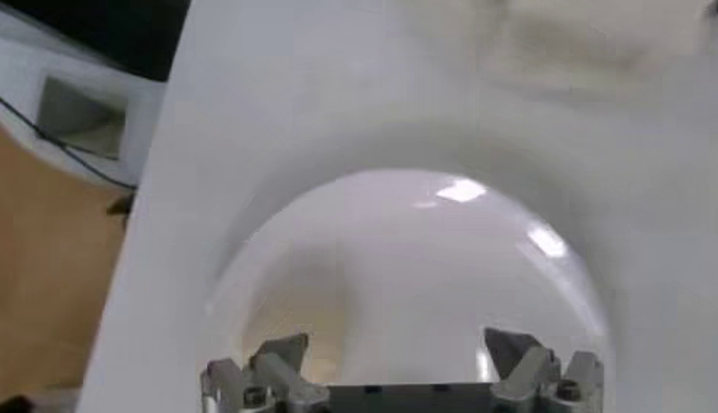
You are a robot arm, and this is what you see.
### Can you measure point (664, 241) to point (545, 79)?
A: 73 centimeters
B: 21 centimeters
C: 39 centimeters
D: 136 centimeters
B

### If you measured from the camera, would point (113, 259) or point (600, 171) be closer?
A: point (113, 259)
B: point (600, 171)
B

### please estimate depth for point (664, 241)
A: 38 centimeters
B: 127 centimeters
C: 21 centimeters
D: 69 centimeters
A

